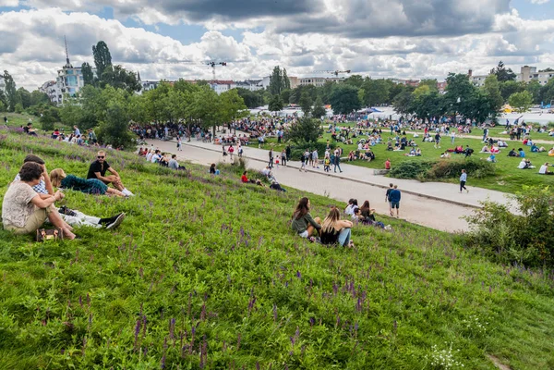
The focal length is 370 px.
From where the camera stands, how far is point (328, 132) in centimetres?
5662

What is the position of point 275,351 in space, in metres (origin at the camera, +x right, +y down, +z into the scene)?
(-0.01, 1.71, 3.77)

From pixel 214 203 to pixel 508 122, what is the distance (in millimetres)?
63357

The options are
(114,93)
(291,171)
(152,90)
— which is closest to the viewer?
(291,171)

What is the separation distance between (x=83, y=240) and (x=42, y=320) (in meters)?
1.93

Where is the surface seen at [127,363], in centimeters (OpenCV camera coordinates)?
(-124, 149, 307)

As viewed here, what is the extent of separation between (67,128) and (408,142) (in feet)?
165

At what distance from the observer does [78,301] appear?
12.4 ft

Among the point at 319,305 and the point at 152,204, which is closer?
the point at 319,305

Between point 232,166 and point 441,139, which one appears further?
point 441,139

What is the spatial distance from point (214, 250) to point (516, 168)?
86.0 ft

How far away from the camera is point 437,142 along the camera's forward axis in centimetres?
3881

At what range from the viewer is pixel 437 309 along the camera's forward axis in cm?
546

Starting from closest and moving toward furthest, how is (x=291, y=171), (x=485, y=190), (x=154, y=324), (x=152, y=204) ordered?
(x=154, y=324) < (x=152, y=204) < (x=485, y=190) < (x=291, y=171)

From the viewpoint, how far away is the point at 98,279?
14.0 feet

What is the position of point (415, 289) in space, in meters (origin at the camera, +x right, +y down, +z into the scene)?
(2.19, 1.65, 5.80)

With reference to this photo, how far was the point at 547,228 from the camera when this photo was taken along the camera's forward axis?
967cm

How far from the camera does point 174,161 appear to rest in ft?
55.0

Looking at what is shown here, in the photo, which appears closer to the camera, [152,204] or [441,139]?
[152,204]

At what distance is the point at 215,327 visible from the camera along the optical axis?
3.86 meters

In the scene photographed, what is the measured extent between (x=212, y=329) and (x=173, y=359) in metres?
0.58

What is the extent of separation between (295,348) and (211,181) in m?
9.57

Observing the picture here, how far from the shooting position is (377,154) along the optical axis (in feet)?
112
